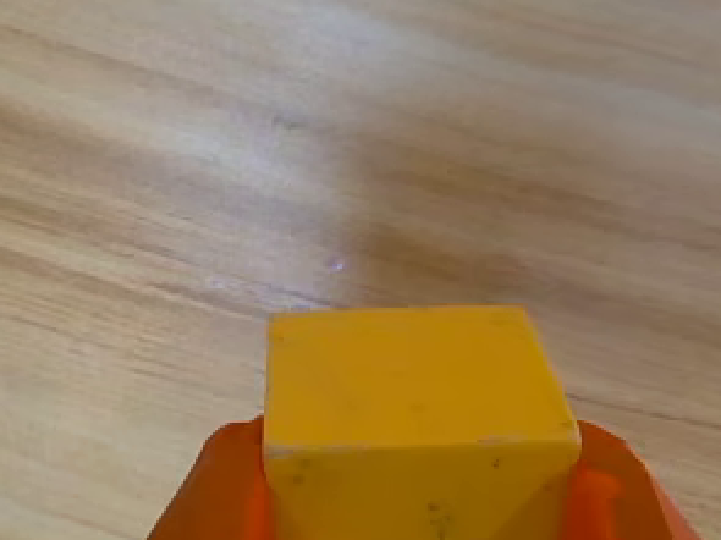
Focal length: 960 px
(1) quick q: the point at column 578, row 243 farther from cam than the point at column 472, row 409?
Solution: Yes.
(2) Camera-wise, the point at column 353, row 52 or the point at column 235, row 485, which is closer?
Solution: The point at column 235, row 485.
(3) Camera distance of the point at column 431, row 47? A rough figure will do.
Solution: Approx. 188 millimeters.
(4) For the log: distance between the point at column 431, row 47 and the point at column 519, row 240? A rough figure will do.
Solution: Approx. 42 millimeters.
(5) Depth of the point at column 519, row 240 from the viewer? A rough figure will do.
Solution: Approx. 199 millimeters.
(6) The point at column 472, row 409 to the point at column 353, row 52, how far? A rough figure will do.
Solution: Approx. 89 millimeters.
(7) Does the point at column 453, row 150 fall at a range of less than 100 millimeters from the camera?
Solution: No.
